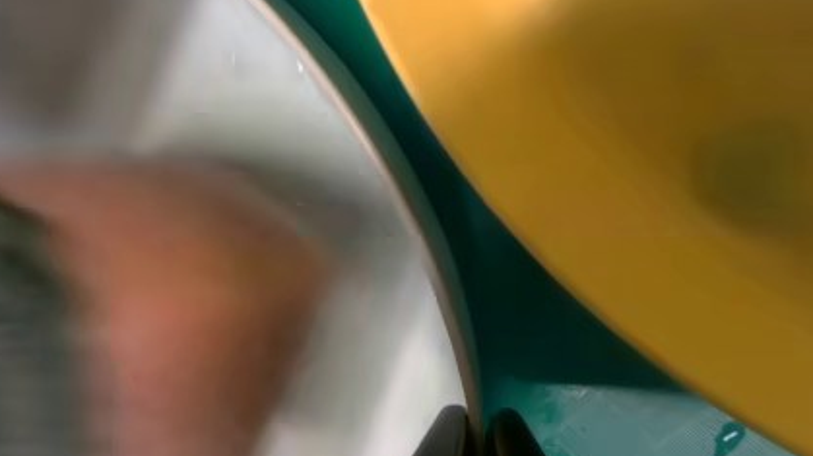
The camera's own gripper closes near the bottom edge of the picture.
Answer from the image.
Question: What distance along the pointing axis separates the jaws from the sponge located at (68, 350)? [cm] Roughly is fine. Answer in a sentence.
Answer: For the fingertips to be even with the sponge located at (68, 350), the arm must advance 4 centimetres.

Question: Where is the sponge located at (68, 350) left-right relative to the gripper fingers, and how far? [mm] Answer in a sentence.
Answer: The off-center distance of the sponge located at (68, 350) from the gripper centerline is 87 millimetres to the left.

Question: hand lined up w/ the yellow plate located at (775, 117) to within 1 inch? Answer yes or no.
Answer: no

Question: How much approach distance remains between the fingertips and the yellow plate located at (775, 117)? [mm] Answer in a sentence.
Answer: The approach-axis offset between the TCP and the yellow plate located at (775, 117) is 8 millimetres.

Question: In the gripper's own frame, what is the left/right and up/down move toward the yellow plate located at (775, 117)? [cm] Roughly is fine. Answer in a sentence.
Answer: The gripper should go 4 centimetres to the right and 5 centimetres up.

